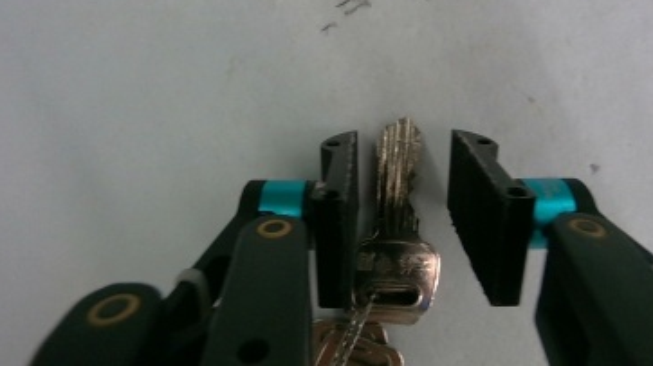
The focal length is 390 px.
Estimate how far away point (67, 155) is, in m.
0.11
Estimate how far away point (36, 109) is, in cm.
10.9
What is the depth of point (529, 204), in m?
0.07
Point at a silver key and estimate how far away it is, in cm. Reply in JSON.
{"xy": [397, 260], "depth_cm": 10.2}
